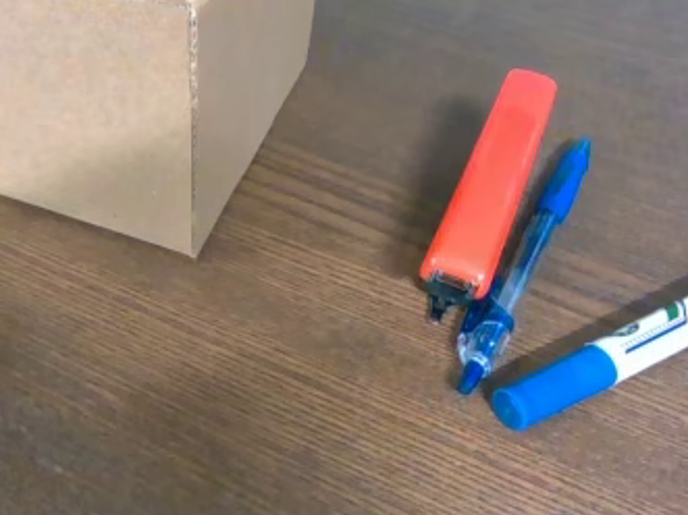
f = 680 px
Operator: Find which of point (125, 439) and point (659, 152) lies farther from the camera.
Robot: I think point (659, 152).
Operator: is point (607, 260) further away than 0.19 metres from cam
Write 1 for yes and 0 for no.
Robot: 1
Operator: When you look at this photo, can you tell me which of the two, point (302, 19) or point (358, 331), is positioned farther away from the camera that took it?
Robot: It's point (302, 19).
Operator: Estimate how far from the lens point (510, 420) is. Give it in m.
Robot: Maybe 0.225 metres.
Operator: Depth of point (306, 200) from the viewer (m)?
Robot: 0.280 metres from the camera.
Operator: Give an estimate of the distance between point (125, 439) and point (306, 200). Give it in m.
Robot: About 0.124 metres apart.
